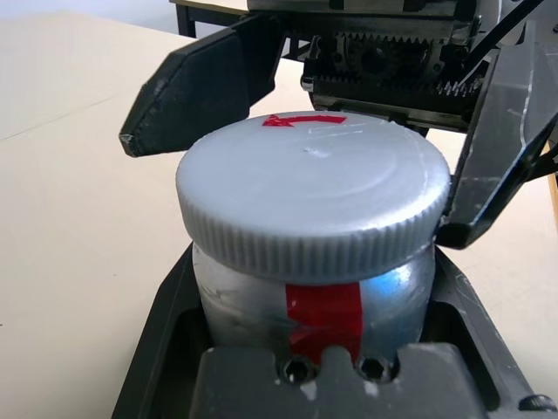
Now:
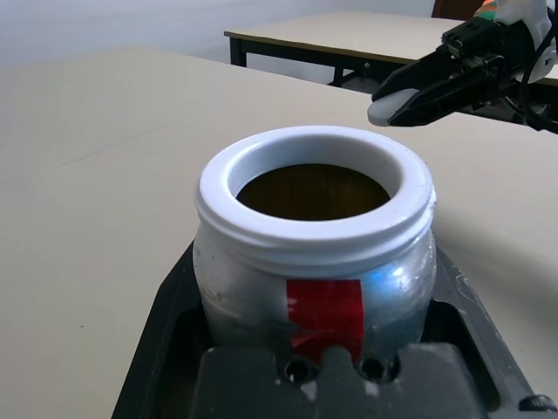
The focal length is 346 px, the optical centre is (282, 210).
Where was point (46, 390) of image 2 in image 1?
out of view
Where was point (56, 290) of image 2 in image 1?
out of view
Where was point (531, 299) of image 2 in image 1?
hidden
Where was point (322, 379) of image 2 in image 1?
on the gripper
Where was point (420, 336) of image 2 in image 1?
on the gripper
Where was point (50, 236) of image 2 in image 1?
out of view
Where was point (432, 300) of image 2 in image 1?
on the gripper
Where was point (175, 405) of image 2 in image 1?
on the gripper
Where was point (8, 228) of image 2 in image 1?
out of view
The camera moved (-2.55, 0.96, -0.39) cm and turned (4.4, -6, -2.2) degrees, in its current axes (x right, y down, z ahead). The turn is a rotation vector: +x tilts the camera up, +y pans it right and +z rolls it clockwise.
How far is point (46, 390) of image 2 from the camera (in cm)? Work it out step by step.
In image 1: out of view, so can't triangulate
Depth: about 20.2 cm
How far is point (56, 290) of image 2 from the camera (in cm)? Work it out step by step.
In image 1: out of view, so can't triangulate
Depth: about 26.3 cm
